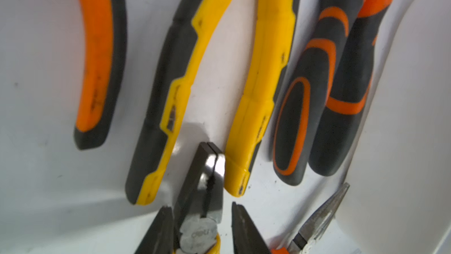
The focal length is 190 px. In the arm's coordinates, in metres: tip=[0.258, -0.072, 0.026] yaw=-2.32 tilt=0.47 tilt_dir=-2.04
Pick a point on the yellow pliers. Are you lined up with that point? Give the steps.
Yellow pliers: pixel (200, 232)
Spot straight below the gripper: (198, 213)
Gap right in the picture: about -0.002 m
Gap up in the picture: about -0.006 m
Picture right, in the arm's axes = (cos(yaw), sin(yaw)) = (cos(-2.32), sin(-2.32)) = (-0.681, -0.732)
Picture up, in the arm's axes = (-sin(yaw), cos(yaw)) = (0.732, -0.681)
Move = gap right * picture right + gap up * picture up = -0.002 * (-0.681, -0.732) + (-0.006) * (0.732, -0.681) = (-0.003, 0.006) m
Target = tip + move = (0.258, -0.072) + (-0.003, 0.006) = (0.255, -0.066) m
Length of the move = sqrt((-0.003)^2 + 0.006^2) = 0.007 m
Lined up (within 0.02 m)? 0.007 < 0.02, so yes
